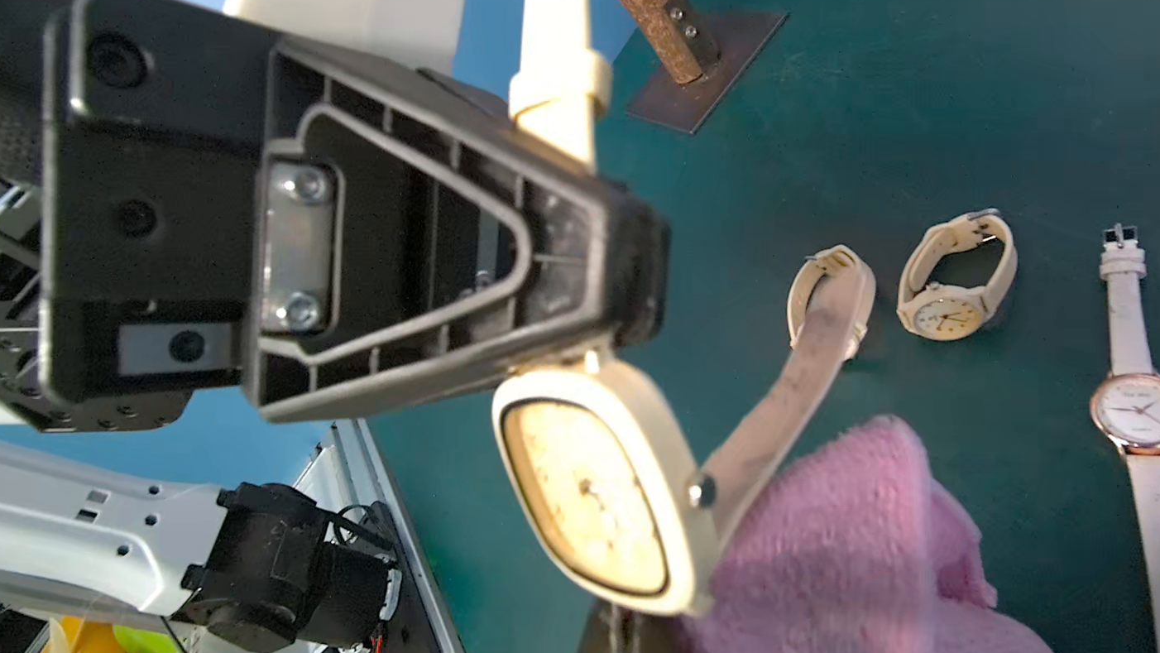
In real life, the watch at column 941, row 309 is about 74 millimeters long.
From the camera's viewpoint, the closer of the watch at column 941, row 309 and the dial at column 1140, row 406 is the dial.
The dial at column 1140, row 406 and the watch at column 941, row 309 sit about 81 millimeters from each other.
